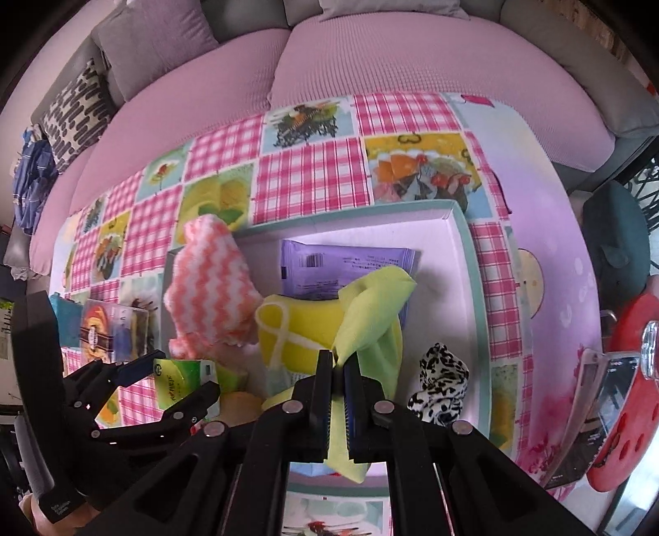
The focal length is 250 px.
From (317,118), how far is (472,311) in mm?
280

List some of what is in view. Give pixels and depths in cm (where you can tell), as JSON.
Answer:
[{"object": "purple packet", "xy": [346, 264], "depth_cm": 19.8}, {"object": "red stool", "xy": [637, 414]}, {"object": "leopard-print scrunchie", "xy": [443, 382], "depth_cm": 13.9}, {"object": "phone", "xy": [593, 417]}, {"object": "yellow-green cloth", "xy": [371, 313], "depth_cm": 13.4}, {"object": "pink sofa", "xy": [371, 66]}]

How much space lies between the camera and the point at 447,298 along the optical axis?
0.636 feet

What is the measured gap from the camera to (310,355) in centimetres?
16.2

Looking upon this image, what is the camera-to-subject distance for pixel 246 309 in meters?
0.18

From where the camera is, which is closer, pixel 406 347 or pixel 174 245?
pixel 406 347

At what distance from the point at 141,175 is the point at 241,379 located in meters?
0.40

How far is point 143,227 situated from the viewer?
291mm

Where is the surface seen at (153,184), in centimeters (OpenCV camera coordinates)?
(-29.0, -17.1, 30.5)

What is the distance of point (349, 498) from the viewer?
18.0 cm

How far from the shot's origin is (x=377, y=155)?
0.24 metres

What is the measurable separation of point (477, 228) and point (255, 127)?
11.87 inches

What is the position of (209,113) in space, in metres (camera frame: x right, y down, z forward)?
(-0.235, -0.333, 0.345)

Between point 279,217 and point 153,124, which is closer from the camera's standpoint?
point 279,217

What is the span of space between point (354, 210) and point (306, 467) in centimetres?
20.7

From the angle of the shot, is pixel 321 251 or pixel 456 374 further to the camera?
pixel 321 251

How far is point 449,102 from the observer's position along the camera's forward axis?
24.0 cm

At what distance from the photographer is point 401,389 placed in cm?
18.8
